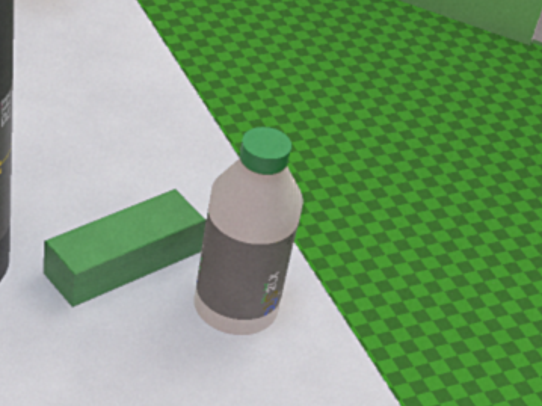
[request] What's the depth to the block at (123, 246), in feet? Just the number.
[reply] 2.9
[request] please estimate depth for the surface at (332, 193)
Give it in feet. Just the number.
[reply] 6.7
[request] Can you tell if the surface at (287, 132) is closer to the camera than the surface at (222, 272)? (Y/N)
[reply] N
[request] Please report the distance between the lens and the surface at (441, 147). Give it in feet. Just the number.
[reply] 7.1
[request] How far into the scene is the surface at (166, 199), counting from the camera, in feet? Just the number.
[reply] 3.1
[request] Is the surface at (169, 219) located more distant from the camera compared to the surface at (426, 292)? (Y/N)
[reply] N
[request] How far is the block at (123, 246) away from the surface at (441, 147), in feet? Just the number.
[reply] 4.4
